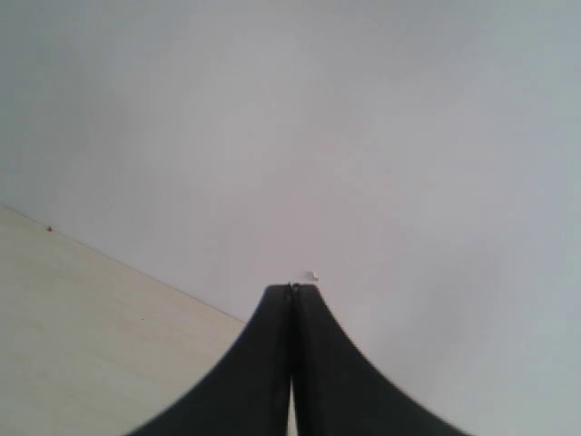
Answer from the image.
For this image, is the camera closer to the point at [497, 271] or not, when compared with the point at [479, 29]? (yes/no)
No.
For this image, is the camera closer to the point at [31, 64] or not, when compared with the point at [418, 353]? (yes/no)
Yes.
Report the point-to-point distance between the point at [561, 292] and the point at [418, 353]. Answer in metres. Digits only.
0.225
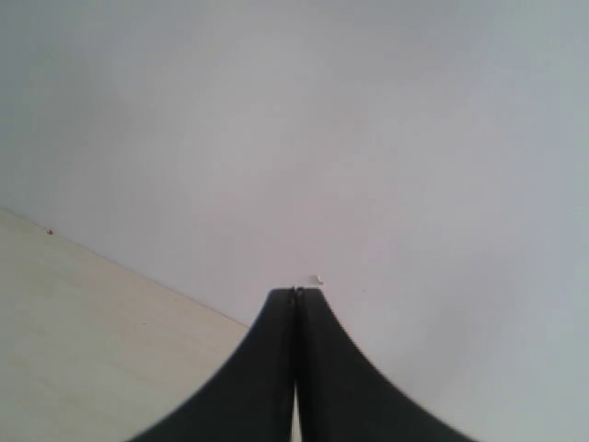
For this image, is the camera closer to the point at [306, 126] or not, when compared with the point at [445, 361]? (yes/no)
Yes.
Report the point-to-point distance between the point at [164, 206] and the point at [310, 193]. Answer in metres. Digits only.
0.215
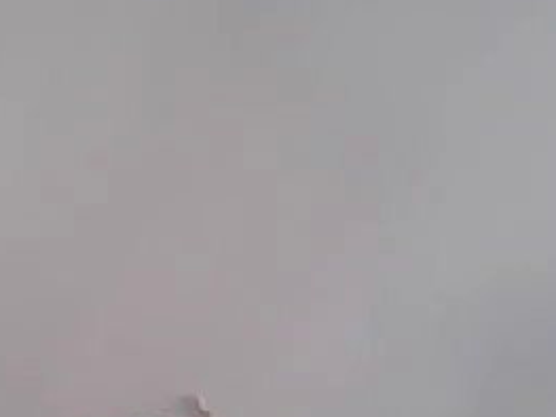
Report the point-to-point distance between the point at [375, 216] and the point at [303, 267]. Answer in metres. Digits only.
0.053
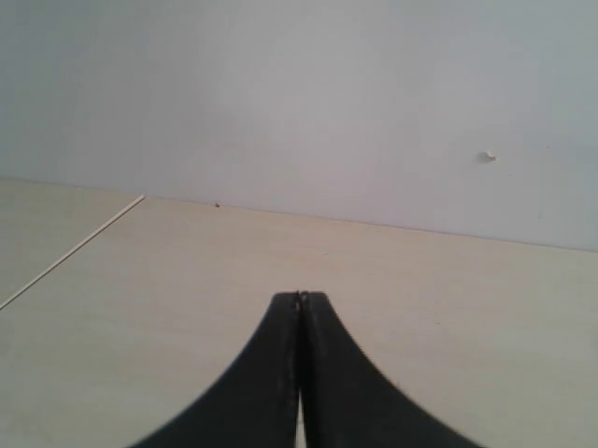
Report the point-to-point distance between the point at [221, 363] and the point at [439, 271]. Answer in metres. Digits only.
0.303
